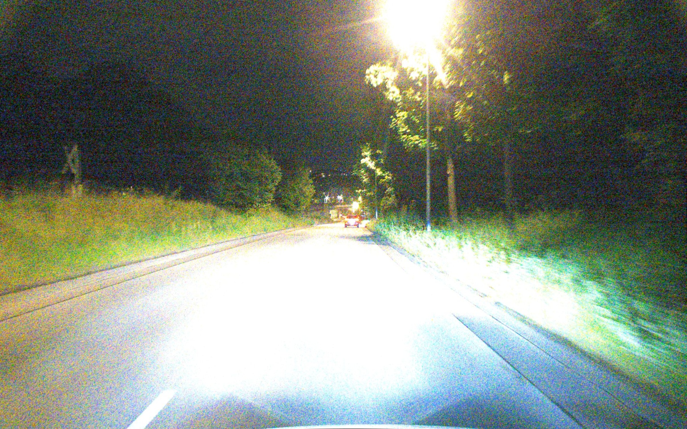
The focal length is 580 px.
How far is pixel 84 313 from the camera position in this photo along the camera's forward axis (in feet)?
28.4

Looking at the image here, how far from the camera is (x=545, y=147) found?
95.7ft

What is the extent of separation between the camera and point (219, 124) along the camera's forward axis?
4333cm

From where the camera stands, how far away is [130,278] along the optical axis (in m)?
13.3

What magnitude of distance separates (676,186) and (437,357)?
14.9 m

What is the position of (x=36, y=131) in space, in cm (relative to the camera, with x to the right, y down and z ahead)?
(-2101, -508, 3886)

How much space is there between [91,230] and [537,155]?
21.7 metres

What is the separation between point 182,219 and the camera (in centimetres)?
2574

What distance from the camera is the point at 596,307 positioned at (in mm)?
6158

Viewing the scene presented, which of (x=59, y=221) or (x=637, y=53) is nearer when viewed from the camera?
(x=637, y=53)

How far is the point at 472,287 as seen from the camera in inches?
426

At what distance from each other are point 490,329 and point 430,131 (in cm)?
1737

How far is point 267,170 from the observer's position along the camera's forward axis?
42069 mm

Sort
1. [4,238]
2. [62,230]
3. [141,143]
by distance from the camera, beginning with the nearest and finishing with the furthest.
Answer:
1. [4,238]
2. [62,230]
3. [141,143]

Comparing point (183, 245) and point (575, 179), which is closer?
point (183, 245)

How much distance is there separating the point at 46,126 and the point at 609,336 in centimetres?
4134

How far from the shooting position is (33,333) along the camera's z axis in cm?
724

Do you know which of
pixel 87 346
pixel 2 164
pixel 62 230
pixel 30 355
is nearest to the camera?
pixel 30 355

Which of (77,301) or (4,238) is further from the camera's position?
(4,238)

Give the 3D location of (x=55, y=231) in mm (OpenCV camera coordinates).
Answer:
(-7243, 492, 14267)

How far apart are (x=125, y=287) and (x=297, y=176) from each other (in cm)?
6514

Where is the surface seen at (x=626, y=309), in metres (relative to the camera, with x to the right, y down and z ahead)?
(3.21, 1.09, 6.69)

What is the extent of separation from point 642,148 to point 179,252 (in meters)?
14.4
